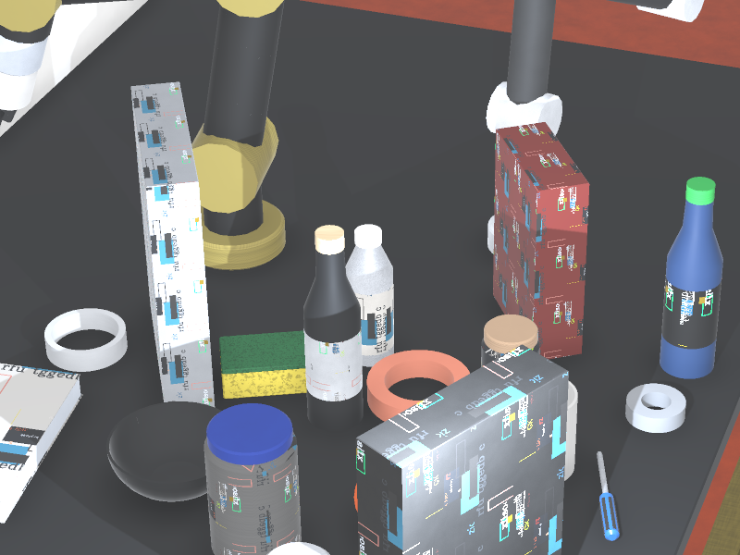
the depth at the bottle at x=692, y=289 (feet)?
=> 7.3 ft
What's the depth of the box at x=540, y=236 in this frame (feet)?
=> 7.4 ft
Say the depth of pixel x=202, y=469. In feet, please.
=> 7.1 ft
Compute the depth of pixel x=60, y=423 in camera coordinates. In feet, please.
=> 7.4 ft
